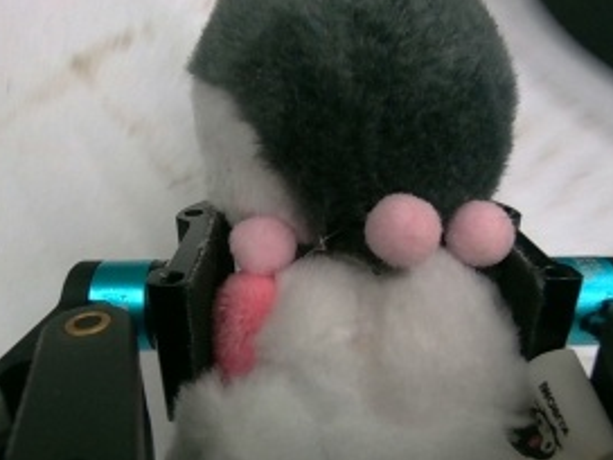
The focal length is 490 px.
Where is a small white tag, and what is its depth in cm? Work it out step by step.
Pixel: (557, 431)
Edges: (515, 443), (597, 401)
Size in pixels = √((597 − 515)² + (443 − 401)²) = 92 px
Real size ≈ 1.4 cm
Depth = focal length × real size ÷ size in pixels = 490 × 1.4 ÷ 92 = 7.5 cm
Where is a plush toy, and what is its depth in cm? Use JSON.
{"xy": [357, 262], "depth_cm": 9.1}
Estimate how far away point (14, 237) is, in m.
0.136
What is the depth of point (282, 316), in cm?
8.5
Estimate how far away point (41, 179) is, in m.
0.144
